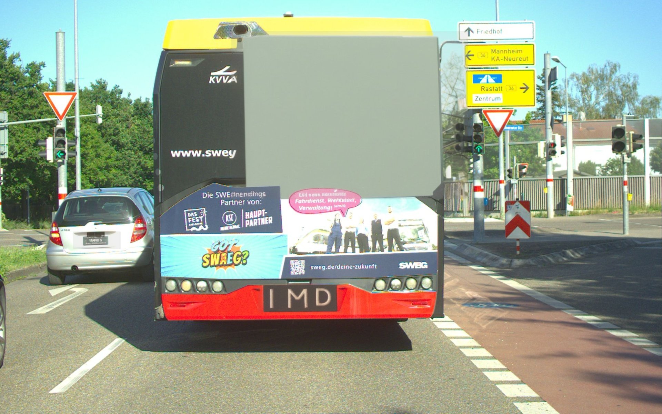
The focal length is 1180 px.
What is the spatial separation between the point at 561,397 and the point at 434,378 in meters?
1.24

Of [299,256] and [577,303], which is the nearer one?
[299,256]

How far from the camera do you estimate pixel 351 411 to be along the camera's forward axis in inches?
325

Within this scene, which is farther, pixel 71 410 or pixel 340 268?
pixel 340 268

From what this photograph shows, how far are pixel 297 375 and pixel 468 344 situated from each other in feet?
8.38

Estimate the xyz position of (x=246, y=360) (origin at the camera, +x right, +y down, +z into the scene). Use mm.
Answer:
(-738, 1406, 10614)

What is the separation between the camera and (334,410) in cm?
821

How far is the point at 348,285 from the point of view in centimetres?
1006

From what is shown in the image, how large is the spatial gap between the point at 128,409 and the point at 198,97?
299 cm

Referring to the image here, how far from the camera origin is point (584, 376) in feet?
31.9

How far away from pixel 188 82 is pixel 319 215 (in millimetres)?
1650

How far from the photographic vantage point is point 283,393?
8.94 meters

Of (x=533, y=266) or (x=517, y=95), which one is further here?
(x=517, y=95)

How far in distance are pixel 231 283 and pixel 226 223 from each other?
51 cm

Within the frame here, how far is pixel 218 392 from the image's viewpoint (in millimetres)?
8951

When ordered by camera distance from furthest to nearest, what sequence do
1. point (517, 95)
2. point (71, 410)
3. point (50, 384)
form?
point (517, 95), point (50, 384), point (71, 410)

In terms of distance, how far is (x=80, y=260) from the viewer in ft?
61.4

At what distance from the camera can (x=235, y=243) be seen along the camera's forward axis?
10058 mm

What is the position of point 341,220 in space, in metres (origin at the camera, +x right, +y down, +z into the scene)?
(0.11, 0.15, 10.07)

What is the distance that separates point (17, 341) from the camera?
12255mm

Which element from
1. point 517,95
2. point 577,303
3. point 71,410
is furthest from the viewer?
point 517,95

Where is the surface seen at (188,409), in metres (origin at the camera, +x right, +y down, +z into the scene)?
(-0.99, 1.44, 8.32)

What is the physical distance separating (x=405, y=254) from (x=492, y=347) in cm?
194
